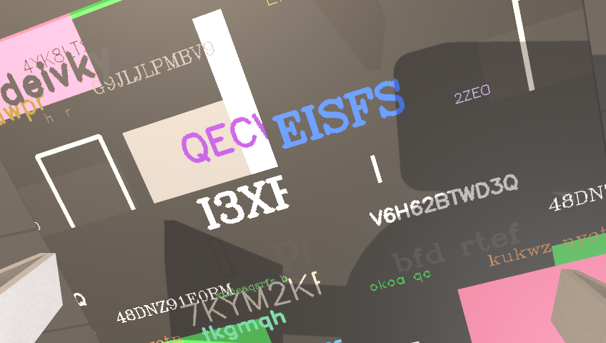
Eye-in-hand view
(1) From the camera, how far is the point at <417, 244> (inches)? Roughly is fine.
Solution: 6 inches
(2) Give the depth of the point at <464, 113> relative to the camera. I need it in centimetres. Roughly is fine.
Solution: 13 centimetres
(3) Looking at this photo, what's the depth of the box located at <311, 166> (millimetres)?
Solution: 138 millimetres
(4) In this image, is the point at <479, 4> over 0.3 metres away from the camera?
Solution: no
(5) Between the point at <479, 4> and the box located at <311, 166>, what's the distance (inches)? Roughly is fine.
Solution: 2 inches
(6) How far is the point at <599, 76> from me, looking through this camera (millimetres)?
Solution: 151 millimetres
